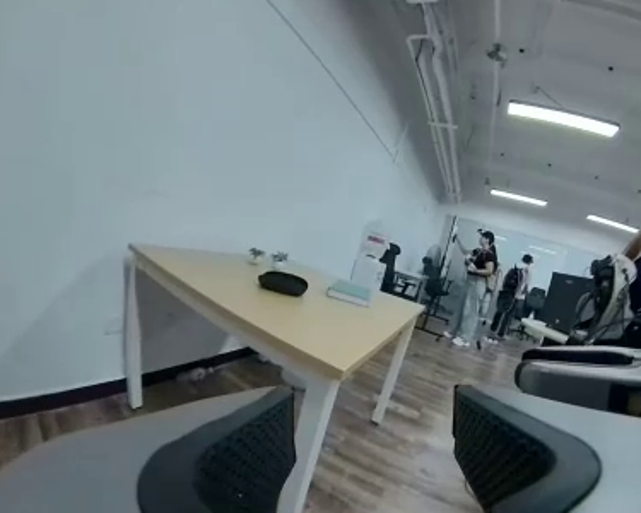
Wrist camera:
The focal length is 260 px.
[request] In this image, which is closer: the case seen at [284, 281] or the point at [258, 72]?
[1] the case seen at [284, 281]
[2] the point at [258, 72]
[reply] [1] the case seen at [284, 281]
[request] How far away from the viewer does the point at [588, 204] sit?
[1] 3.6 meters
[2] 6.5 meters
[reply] [1] 3.6 meters
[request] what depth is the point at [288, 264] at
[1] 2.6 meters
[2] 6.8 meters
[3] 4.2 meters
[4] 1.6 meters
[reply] [4] 1.6 meters
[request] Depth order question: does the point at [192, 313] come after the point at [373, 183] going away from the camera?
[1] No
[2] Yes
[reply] [1] No
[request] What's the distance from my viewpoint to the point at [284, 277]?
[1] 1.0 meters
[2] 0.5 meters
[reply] [1] 1.0 meters
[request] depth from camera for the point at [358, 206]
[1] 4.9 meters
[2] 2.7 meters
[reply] [2] 2.7 meters
